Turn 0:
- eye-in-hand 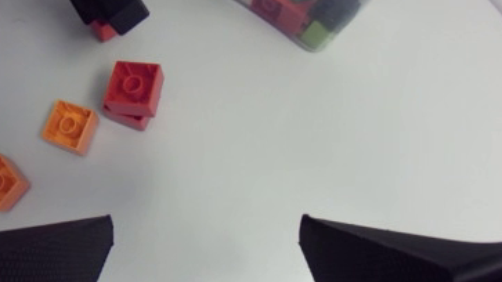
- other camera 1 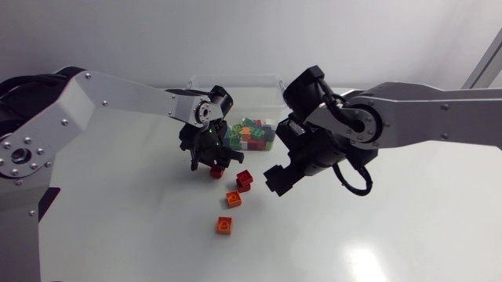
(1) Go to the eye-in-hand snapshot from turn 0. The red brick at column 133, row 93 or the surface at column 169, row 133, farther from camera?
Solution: the surface at column 169, row 133
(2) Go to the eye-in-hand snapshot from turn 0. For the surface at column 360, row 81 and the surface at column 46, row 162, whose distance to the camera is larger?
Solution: the surface at column 360, row 81
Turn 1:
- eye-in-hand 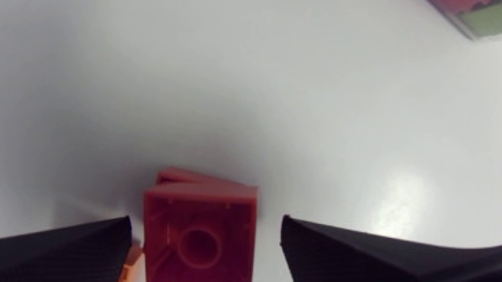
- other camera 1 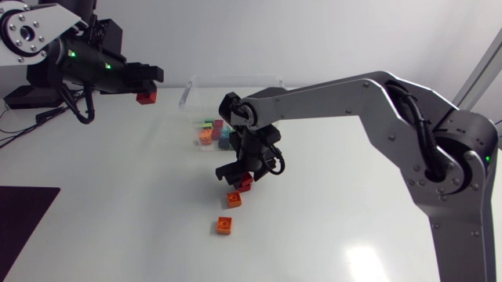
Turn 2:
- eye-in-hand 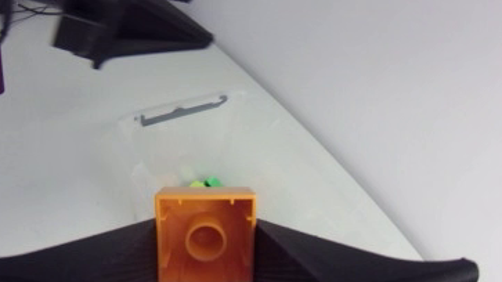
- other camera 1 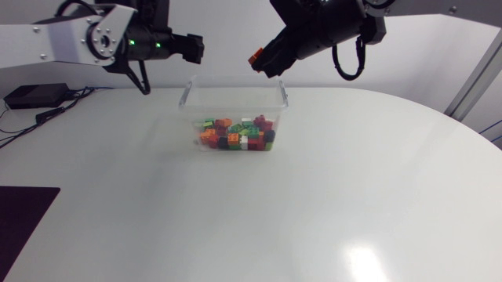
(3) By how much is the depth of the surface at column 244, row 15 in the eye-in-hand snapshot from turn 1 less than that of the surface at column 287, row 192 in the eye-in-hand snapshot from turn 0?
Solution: 11.3 centimetres
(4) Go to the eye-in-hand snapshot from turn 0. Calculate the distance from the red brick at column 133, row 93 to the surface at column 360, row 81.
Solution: 20.5 centimetres
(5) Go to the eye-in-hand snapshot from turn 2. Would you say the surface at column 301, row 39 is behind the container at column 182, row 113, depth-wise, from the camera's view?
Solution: yes
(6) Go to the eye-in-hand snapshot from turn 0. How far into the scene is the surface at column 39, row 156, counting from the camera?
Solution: 20.4 centimetres
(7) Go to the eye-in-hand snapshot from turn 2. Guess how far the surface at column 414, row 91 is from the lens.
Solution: 49.4 centimetres
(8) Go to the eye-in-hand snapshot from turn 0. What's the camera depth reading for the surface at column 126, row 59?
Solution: 24.3 centimetres
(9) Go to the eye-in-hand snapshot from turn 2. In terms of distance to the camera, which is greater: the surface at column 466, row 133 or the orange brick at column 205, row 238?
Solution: the surface at column 466, row 133
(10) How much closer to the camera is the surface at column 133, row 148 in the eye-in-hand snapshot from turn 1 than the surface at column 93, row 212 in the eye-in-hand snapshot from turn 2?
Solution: 27.5 centimetres
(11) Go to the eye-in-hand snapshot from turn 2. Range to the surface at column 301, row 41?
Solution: 64.6 centimetres
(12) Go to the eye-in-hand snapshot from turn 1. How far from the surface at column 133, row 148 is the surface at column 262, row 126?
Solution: 5.4 centimetres
